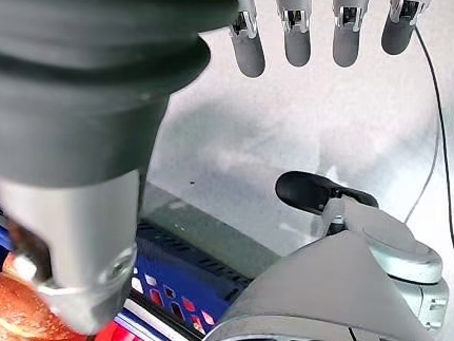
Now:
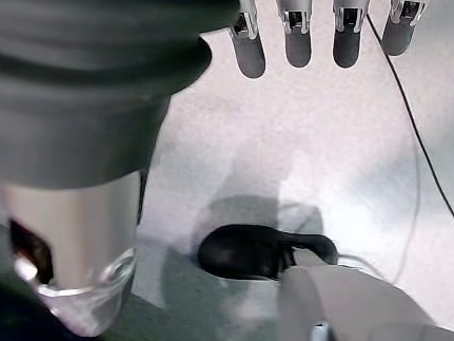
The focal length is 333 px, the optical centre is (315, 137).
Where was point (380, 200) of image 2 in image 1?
[419, 161]
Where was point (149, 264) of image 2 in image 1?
[241, 207]
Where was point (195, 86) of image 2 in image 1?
[266, 74]
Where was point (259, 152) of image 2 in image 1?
[317, 124]
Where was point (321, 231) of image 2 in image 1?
[368, 186]
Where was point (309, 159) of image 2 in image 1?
[357, 129]
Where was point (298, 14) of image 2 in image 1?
on the gripper
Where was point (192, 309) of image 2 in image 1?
[272, 240]
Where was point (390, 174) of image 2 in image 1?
[428, 139]
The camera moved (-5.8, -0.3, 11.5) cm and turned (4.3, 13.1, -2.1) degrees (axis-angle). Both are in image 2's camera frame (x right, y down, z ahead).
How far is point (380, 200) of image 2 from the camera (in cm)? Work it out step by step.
Same point in image 1: (419, 161)
Lens distortion: small
With the camera's turn undone = (419, 161) rotated by (-4.3, -13.1, 2.1) degrees = (339, 187)
Parallax in x = 339 - 380 = -41 px
Pixels from centre = 339 - 315 = 24 px
Depth = (focal length * move right - pixels from centre * move ahead) / parallax = (333 * (-5.8) - 24 * 11.5) / (-41) = (-1931.4 - 276) / (-41) = -2207.4 / (-41) = 53.8 cm
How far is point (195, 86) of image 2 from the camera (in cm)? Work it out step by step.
Same point in image 1: (266, 74)
Lens distortion: small
With the camera's turn undone = (266, 74) rotated by (-4.3, -13.1, 2.1) degrees = (187, 93)
Parallax in x = 187 - 195 = -8 px, too small to triangulate
Depth by eye ≈ 53.6 cm
